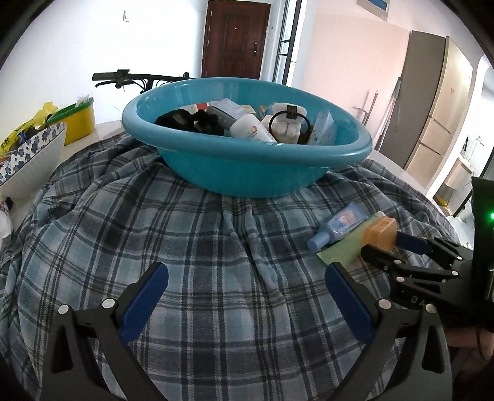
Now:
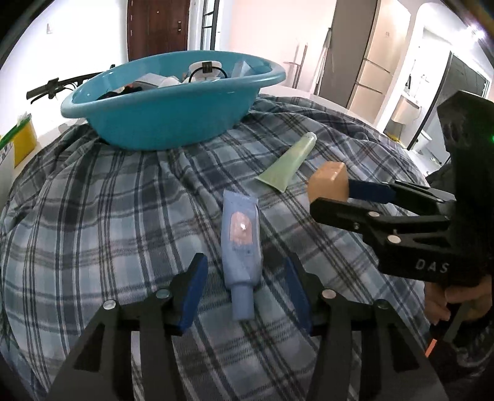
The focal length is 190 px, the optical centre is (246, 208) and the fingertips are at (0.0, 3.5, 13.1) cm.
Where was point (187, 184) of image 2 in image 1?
[249, 249]
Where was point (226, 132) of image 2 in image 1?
[299, 192]
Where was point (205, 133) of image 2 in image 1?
[277, 191]
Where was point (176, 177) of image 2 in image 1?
[238, 237]
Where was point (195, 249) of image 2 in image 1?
[244, 326]
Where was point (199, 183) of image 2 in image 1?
[262, 255]
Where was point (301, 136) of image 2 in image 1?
[371, 214]
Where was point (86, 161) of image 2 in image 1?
[141, 182]
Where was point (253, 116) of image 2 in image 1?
[328, 178]
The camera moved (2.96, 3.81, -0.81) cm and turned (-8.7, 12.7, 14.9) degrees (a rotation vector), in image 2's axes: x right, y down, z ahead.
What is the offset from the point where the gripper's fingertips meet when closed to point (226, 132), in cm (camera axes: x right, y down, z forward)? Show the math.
Match in image 1: (299, 192)
Lens distortion: too large to triangulate
Estimated depth ≈ 25.6 cm
Right of the camera ≈ -2.8 cm
Down from the camera ≈ -10.8 cm
Offset = (right, down, depth) - fingertips = (-2.8, -10.8, 25.6) - (0.0, 3.5, 13.1) = (-2.8, -14.3, 12.5) cm
Between the fingers? no
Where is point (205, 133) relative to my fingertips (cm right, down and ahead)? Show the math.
Match in image 1: (277, 191)
Lens distortion: too large to triangulate
Estimated depth ≈ 21.1 cm
Right of the camera ≈ -4.9 cm
Down from the camera ≈ -9.0 cm
Offset = (right, down, depth) - fingertips = (-4.9, -9.0, 21.1) - (0.0, 3.5, 13.1) = (-4.9, -12.5, 8.0) cm
Between the fingers? no
